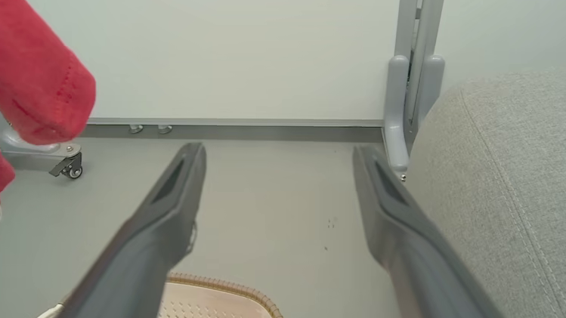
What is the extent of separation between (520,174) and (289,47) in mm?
533

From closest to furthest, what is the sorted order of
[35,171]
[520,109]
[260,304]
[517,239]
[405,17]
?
[517,239] → [520,109] → [260,304] → [405,17] → [35,171]

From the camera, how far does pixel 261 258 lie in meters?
0.69

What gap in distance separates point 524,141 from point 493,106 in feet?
0.23

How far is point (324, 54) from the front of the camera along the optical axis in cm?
77.1

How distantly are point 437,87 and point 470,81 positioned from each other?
0.30 meters

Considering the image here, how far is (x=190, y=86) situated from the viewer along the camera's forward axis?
85.6 cm

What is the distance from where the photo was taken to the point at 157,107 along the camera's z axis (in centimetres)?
90.5

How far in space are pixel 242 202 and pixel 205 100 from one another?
26.6 centimetres

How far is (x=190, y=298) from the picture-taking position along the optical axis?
50.7 cm

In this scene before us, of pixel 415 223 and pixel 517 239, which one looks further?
pixel 517 239

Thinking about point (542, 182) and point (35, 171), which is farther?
point (35, 171)

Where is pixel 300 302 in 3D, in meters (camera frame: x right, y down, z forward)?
(0.027, 0.228, 0.620)

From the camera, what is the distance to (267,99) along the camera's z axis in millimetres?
855

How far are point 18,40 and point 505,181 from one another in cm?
37.1

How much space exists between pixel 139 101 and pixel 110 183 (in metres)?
0.21

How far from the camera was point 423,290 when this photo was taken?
70 mm

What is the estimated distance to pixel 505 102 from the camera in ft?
1.35

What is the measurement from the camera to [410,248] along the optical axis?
0.08 meters

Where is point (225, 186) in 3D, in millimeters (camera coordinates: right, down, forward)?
(-128, 62, 833)

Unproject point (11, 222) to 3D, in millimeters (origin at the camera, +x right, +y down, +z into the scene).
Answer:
(-598, 141, 797)

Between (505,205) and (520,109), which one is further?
(520,109)

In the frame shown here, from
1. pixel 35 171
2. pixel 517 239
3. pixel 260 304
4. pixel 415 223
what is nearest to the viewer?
pixel 415 223
